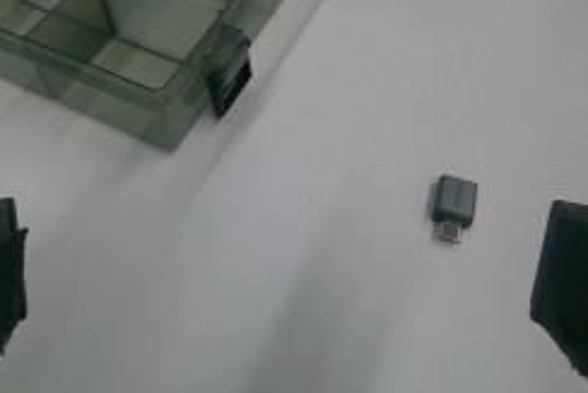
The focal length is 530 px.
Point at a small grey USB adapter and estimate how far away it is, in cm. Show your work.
Position in the image: (456, 189)
Opposite edges: (449, 239), (459, 179)
Apparent size = sqrt((459 - 449)^2 + (239 - 179)^2) = 61 px
True size: about 2.4 cm
Depth = focal length * true size / apparent size = 530 * 2.4 / 61 = 20.9 cm
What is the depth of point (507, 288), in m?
0.192
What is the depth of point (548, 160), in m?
0.218
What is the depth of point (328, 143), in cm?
22.5
